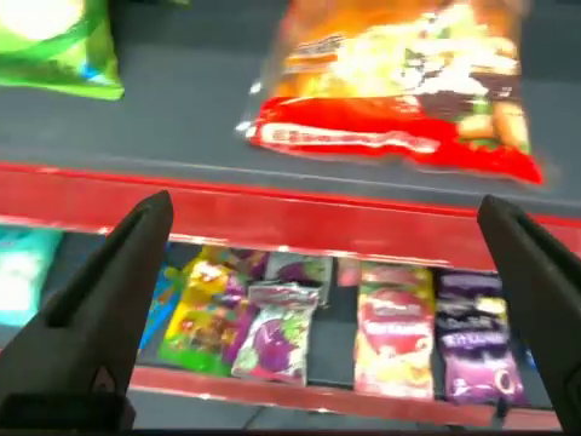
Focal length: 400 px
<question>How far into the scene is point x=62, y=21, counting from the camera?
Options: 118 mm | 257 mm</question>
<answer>257 mm</answer>
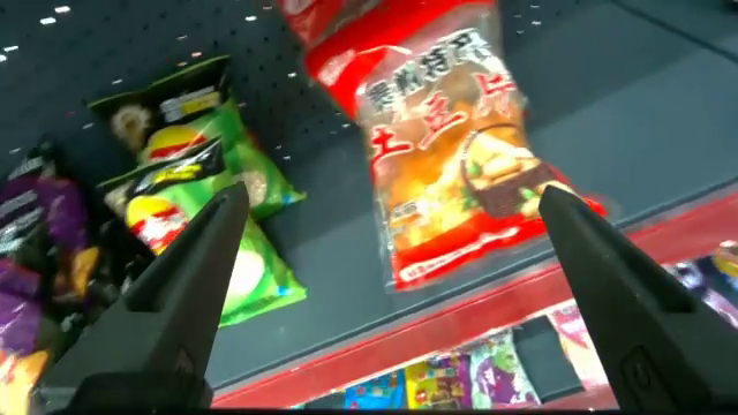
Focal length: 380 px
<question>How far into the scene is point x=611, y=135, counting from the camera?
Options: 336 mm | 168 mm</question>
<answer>336 mm</answer>
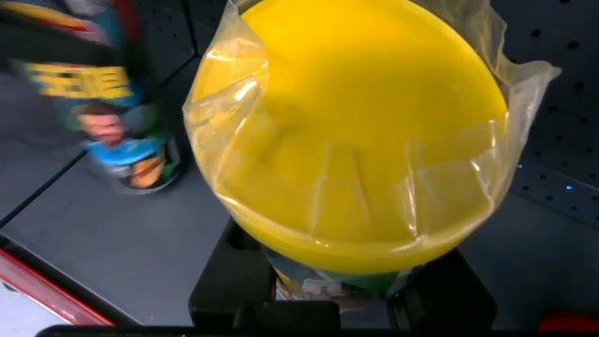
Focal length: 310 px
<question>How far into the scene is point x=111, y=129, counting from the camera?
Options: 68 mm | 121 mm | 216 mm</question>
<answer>216 mm</answer>
